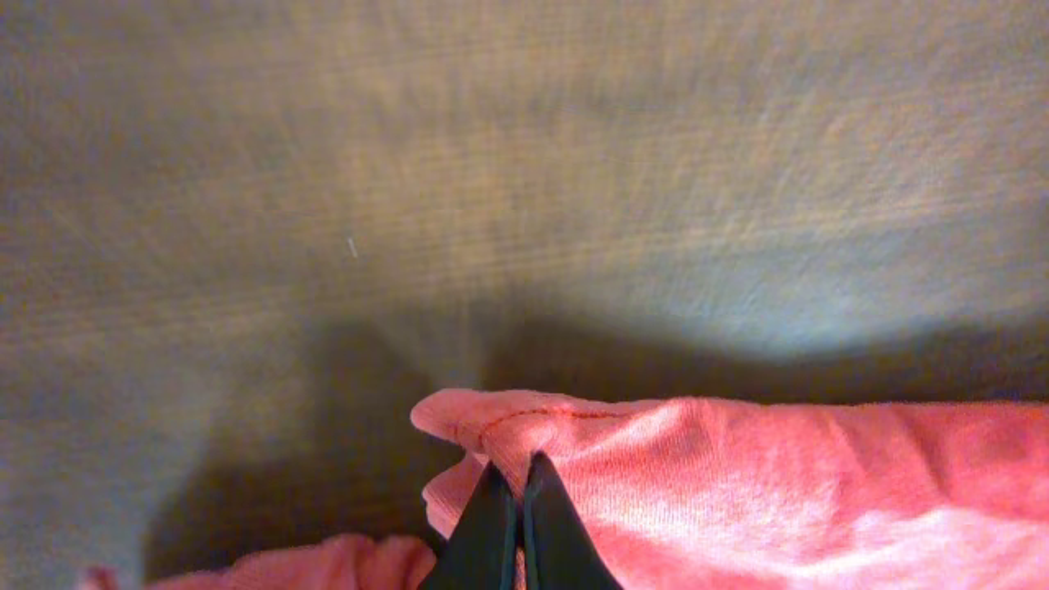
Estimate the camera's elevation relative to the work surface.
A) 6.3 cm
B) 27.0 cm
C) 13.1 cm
C
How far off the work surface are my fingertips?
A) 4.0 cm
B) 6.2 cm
A
